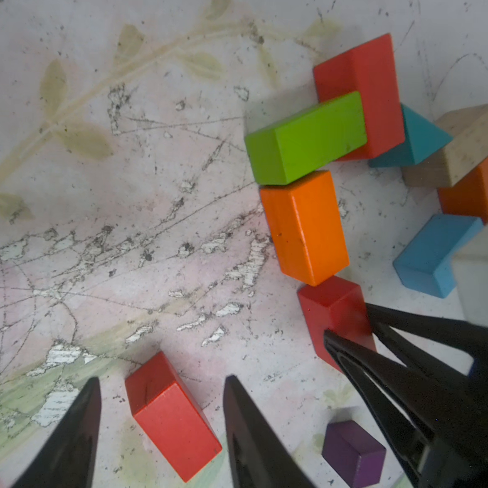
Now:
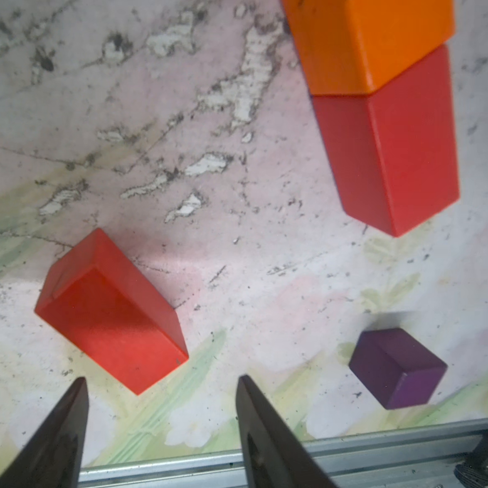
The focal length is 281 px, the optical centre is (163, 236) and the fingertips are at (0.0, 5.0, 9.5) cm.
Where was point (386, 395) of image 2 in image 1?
[351, 477]
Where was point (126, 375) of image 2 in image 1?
[181, 464]
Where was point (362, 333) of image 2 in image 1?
[327, 425]
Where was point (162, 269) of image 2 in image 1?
[196, 379]
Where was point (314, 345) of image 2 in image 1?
[296, 437]
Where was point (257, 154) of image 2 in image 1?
[257, 303]
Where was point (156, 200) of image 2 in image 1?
[198, 332]
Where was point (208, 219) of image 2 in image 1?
[227, 343]
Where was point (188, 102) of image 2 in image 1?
[220, 275]
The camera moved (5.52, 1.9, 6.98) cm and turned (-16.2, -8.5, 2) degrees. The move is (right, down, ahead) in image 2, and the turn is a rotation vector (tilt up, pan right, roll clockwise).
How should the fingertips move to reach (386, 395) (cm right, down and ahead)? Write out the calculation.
In image 1: (351, 477)
Lens distortion: small, but non-square pixels can throw off triangulation
Estimated depth ~ 16.0 cm
Right of the camera ~ 12.7 cm
Down from the camera ~ 8.5 cm
Offset = (right, down, depth) - fingertips = (12.7, 8.5, 16.0) - (0.0, 5.0, 9.5) = (12.7, 3.5, 6.5) cm
Is that point where the fingertips would close? no
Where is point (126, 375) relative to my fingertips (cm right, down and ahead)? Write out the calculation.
In image 1: (181, 464)
Lens distortion: small
With the camera's turn undone = (181, 464) rotated by (16.2, 8.5, -2) degrees = (223, 356)
Disparity in x = 223 - 126 = 97 px
Pixels from centre = 223 - 163 = 60 px
Depth = (focal length * move right - pixels from centre * move ahead) / disparity = (281 * 5.52 - 60 * 6.98) / 97 = (1551.12 - 418.8) / 97 = 1132.32 / 97 = 11.7 cm
Right of the camera ~ -1.5 cm
Down from the camera ~ 5.4 cm
Offset = (right, down, depth) - fingertips = (-1.5, 5.4, 11.7) - (0.0, 5.0, 9.5) = (-1.5, 0.4, 2.2) cm
Is that point where the fingertips would close? no
